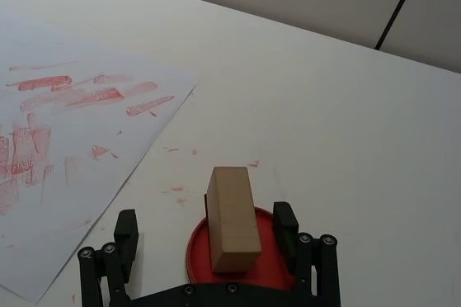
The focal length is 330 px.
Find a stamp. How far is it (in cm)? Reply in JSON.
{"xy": [230, 219], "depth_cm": 15.9}
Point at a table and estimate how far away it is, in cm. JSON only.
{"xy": [329, 99], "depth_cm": 28.7}
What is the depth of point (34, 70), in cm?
29.3
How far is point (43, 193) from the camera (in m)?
0.215
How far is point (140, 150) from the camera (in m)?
0.243
